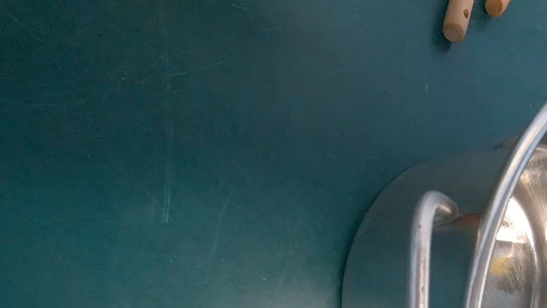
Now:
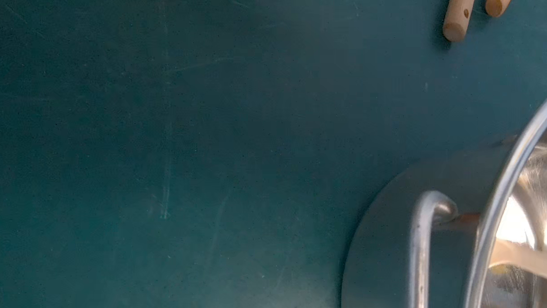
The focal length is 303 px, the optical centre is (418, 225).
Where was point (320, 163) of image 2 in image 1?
[320, 165]
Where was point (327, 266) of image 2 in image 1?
[328, 268]
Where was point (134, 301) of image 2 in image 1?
[136, 305]
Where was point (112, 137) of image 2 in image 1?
[112, 142]
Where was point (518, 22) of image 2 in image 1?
[519, 22]
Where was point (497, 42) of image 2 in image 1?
[497, 42]
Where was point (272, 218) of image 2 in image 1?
[272, 221]
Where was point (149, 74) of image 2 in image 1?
[149, 79]
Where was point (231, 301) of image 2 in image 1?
[232, 303]
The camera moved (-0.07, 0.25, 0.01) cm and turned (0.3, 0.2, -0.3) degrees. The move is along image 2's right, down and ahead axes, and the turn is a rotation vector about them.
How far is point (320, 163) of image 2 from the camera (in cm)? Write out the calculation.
Same point in image 1: (320, 165)
Lens distortion: small
Without the rotation = (320, 165) rotated by (-0.3, -0.2, 0.3) degrees = (319, 166)
Parallax in y = 166 - 163 = 3 px, too small to triangulate
Depth ≈ 23.8 cm
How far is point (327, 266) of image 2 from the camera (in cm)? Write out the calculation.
Same point in image 1: (328, 268)
Lens distortion: small
Without the rotation = (328, 268) rotated by (-0.3, -0.2, 0.3) degrees = (327, 269)
Parallax in y = 269 - 266 = 3 px, too small to triangulate
Depth ≈ 24.3 cm
